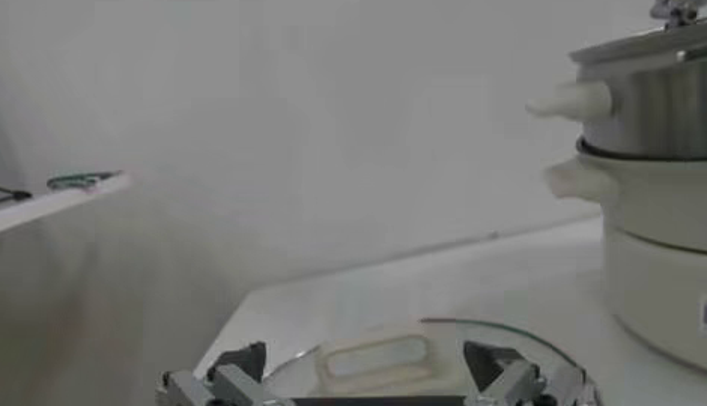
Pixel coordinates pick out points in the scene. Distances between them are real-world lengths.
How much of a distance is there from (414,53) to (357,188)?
0.19 metres

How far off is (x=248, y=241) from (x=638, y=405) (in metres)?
0.54

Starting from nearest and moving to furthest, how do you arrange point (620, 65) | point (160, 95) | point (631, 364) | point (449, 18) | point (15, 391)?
point (620, 65)
point (631, 364)
point (449, 18)
point (160, 95)
point (15, 391)

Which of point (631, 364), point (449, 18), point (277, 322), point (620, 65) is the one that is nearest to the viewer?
point (620, 65)

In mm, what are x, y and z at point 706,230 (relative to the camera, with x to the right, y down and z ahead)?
(205, 17, 294)

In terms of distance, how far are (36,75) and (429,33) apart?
0.56m

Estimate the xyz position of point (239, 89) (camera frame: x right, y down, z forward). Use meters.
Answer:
(-0.156, -0.154, 0.685)

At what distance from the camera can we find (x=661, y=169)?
30.0 centimetres

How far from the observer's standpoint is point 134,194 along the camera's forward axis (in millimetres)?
729

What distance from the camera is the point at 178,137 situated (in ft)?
2.31

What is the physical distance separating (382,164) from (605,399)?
426 millimetres

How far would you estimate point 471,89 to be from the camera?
657 millimetres

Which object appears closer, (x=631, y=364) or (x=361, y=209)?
(x=631, y=364)

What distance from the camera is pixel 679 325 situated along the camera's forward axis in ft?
1.05

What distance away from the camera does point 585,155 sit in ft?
1.21

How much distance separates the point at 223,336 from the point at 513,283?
1.119ft

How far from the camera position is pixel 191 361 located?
0.78 meters

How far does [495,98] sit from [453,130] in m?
0.07

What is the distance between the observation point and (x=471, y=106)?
2.170ft

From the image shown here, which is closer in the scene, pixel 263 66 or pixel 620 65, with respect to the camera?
pixel 620 65

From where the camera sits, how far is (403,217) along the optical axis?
2.292 feet

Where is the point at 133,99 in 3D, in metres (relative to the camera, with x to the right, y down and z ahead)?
(-0.312, -0.145, 0.701)

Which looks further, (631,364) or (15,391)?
(15,391)
